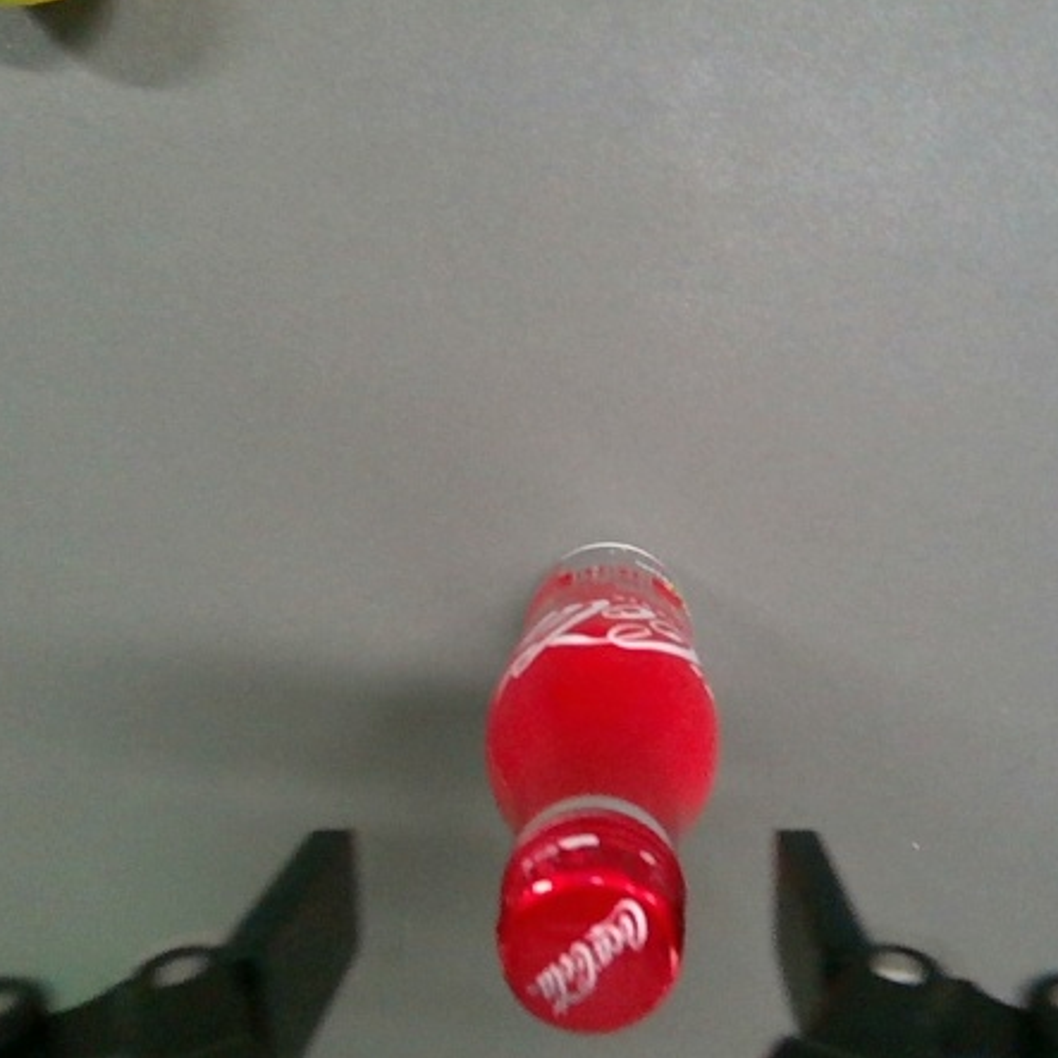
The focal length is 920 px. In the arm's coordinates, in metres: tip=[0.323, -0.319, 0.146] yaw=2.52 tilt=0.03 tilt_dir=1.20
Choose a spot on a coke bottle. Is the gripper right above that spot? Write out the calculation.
Coke bottle: at (603, 715)
Going straight down, the gripper lands at: (553, 863)
Offset right in the image ≈ 0.009 m
Offset up in the image ≈ 0.017 m
Image right, in the arm's axes = (cos(yaw), sin(yaw)) = (cos(2.52), sin(2.52)) = (-0.813, 0.582)
Image up, in the arm's axes = (-sin(yaw), cos(yaw)) = (-0.582, -0.813)
Move = offset right · image right + offset up · image up = 0.009 · (-0.813, 0.582) + 0.017 · (-0.582, -0.813) = (-0.017, -0.009) m
Target = tip + move = (0.323, -0.319) + (-0.017, -0.009) = (0.306, -0.328) m
Length of the move = √((-0.017)² + (-0.009)²) = 0.019 m
Lined up (within 0.02 m)? 0.019 < 0.02, so yes
